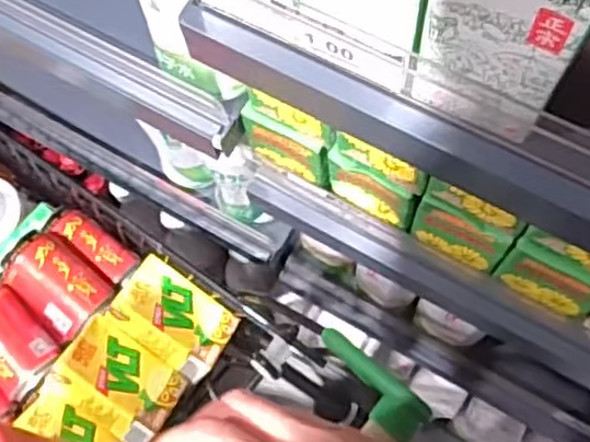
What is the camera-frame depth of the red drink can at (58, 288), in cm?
77.7
